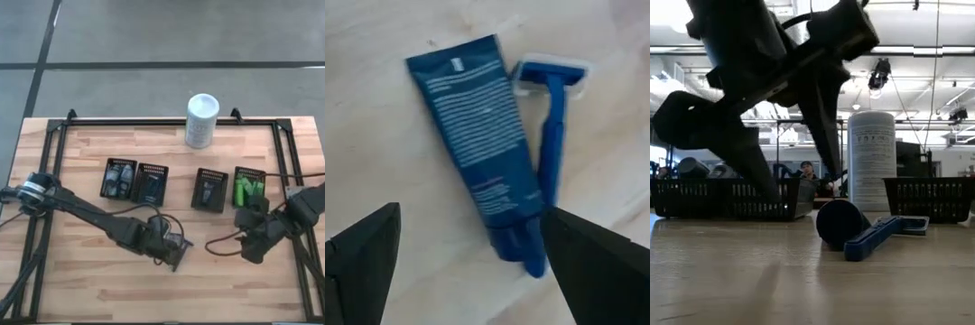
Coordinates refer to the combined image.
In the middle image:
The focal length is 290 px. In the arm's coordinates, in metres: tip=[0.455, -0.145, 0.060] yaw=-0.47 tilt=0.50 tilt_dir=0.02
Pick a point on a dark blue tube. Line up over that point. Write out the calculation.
Dark blue tube: at (479, 136)
Where the gripper would land: (432, 196)
Offset right in the image ≈ 0.018 m
Offset up in the image ≈ 0.028 m
Image right, in the arm's axes = (cos(yaw), sin(yaw)) = (cos(-0.47), sin(-0.47)) = (0.892, -0.453)
Image up, in the arm's axes = (-sin(yaw), cos(yaw)) = (0.453, 0.892)
Move = offset right · image right + offset up · image up = 0.018 · (0.892, -0.453) + 0.028 · (0.453, 0.892) = (0.029, 0.017) m
New position = tip + move = (0.455, -0.145) + (0.029, 0.017) = (0.484, -0.128) m
Length of the move = √(0.029² + 0.017²) = 0.034 m
Already lined up (within 0.02 m)? 0.034 ≥ 0.02, so no
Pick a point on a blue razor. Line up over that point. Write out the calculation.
Blue razor: at (551, 154)
Where the gripper would land: (432, 196)
Offset right in the image ≈ 0.058 m
Offset up in the image ≈ 0.019 m
Image right, in the arm's axes = (cos(yaw), sin(yaw)) = (cos(-0.47), sin(-0.47)) = (0.892, -0.453)
Image up, in the arm's axes = (-sin(yaw), cos(yaw)) = (0.453, 0.892)
Move = offset right · image right + offset up · image up = 0.058 · (0.892, -0.453) + 0.019 · (0.453, 0.892) = (0.060, -0.009) m
New position = tip + move = (0.455, -0.145) + (0.060, -0.009) = (0.515, -0.154) m
Length of the move = √(0.060² + (-0.009)²) = 0.061 m
Already lined up (within 0.02 m)? 0.061 ≥ 0.02, so no
